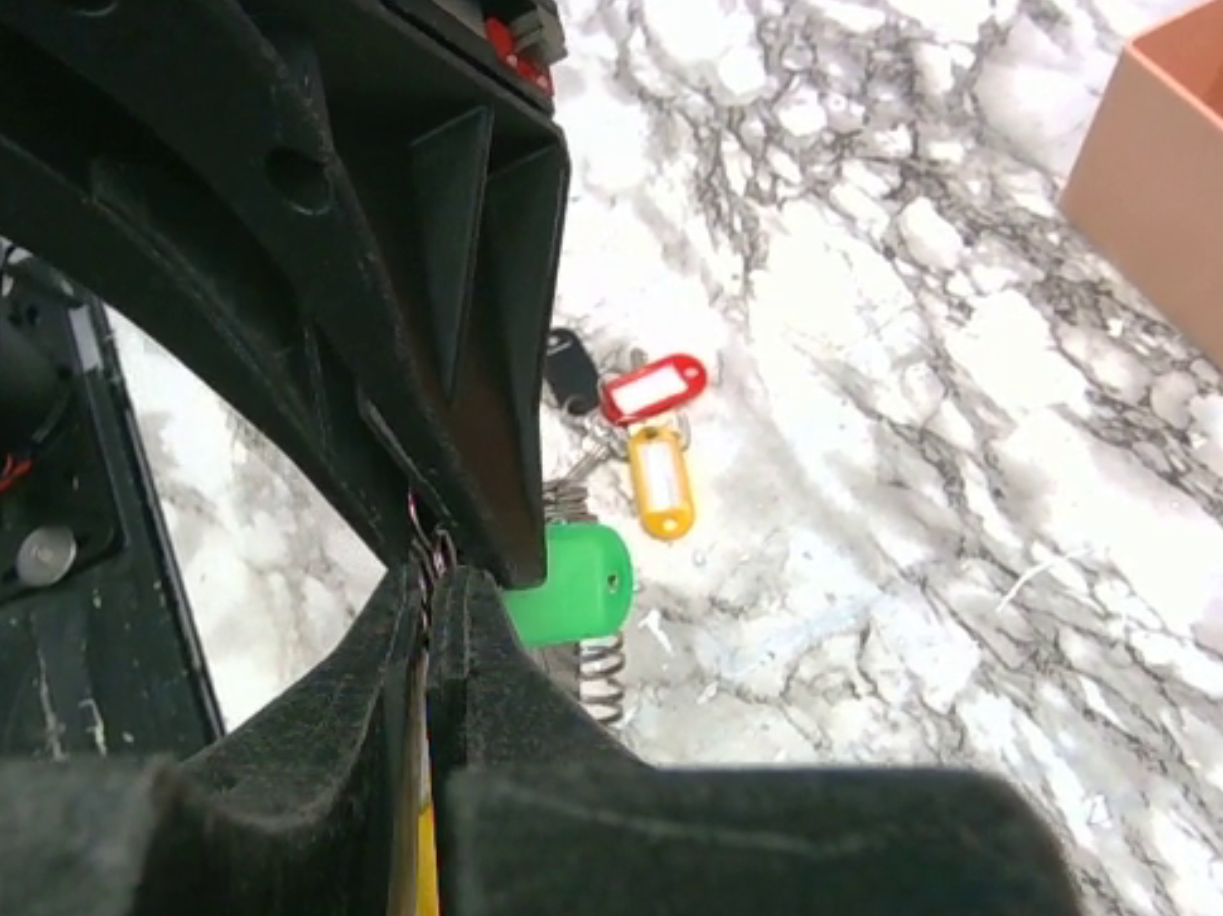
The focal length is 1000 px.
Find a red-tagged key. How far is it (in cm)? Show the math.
Position in the image: (669, 382)
Edge pixels: (602, 409), (703, 369)
Apparent size = √((703 - 602)² + (409 - 369)²) = 109 px
Physical size ≈ 4.7 cm
Depth = focal length · physical size / apparent size = 1000 · 4.7 / 109 = 43.1 cm
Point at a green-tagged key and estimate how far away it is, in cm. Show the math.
Position in the image: (586, 596)
Edge pixels: (559, 527), (577, 639)
Apparent size = √((577 - 559)² + (639 - 527)²) = 113 px
Physical size ≈ 2.1 cm
Depth = focal length · physical size / apparent size = 1000 · 2.1 / 113 = 18.6 cm
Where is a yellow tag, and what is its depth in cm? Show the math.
Position in the image: (659, 465)
Edge pixels: (650, 426), (672, 537)
Apparent size = √((672 - 650)² + (537 - 426)²) = 113 px
Physical size ≈ 4.9 cm
Depth = focal length · physical size / apparent size = 1000 · 4.9 / 113 = 43.4 cm
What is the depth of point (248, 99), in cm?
11.5
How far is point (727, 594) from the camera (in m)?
0.385
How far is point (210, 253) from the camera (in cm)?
14.5
